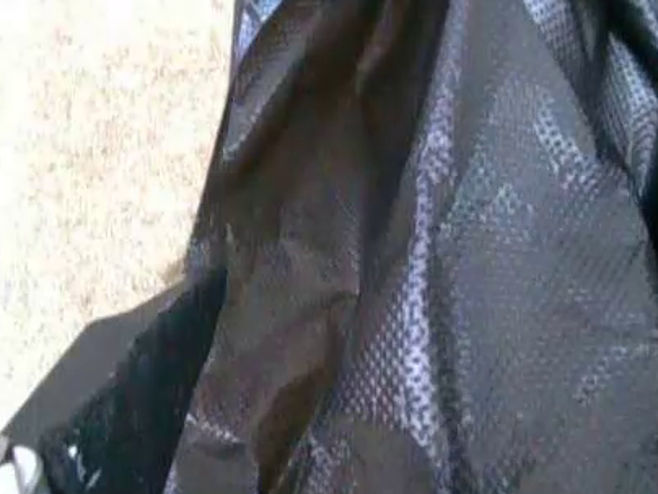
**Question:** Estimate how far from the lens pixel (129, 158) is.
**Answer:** 35 centimeters.

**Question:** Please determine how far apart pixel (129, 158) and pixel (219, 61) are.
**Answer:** 8 centimeters.

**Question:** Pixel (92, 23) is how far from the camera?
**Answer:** 37 centimeters.

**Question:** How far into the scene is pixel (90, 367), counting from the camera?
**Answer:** 9 centimeters.

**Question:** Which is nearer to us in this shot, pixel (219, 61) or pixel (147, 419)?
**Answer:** Pixel (147, 419).

